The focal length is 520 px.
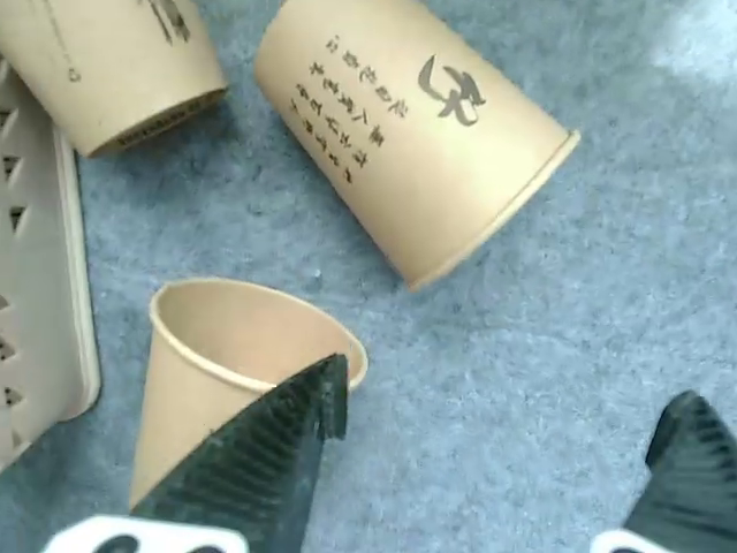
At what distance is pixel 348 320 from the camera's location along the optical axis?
0.735ft

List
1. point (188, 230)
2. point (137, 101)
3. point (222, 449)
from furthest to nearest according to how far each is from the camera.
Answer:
point (188, 230), point (137, 101), point (222, 449)

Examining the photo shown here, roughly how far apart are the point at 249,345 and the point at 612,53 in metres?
0.188

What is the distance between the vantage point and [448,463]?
0.236 metres

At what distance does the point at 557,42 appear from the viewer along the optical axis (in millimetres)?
211

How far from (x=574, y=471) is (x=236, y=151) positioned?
0.205 m

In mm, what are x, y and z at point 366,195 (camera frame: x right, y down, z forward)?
(-4, -26, 168)

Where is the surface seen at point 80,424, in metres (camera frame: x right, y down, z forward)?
(-0.130, 0.064, 0.226)

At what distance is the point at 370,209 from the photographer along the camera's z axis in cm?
17.0

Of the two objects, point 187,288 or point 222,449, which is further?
point 187,288

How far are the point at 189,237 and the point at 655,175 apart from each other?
197mm

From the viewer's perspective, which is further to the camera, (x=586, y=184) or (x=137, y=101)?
(x=586, y=184)

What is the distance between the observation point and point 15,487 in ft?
0.754

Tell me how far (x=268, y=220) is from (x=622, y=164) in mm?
150

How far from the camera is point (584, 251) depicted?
0.224 metres

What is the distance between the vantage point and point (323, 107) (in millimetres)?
162

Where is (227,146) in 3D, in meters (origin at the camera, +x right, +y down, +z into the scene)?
(-0.061, -0.053, 0.212)

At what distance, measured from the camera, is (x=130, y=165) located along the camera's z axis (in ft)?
0.695

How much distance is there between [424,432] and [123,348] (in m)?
0.135

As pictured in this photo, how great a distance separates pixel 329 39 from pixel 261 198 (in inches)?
3.06

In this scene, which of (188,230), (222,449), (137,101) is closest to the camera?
(222,449)

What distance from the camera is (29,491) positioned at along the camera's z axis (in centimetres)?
23.0
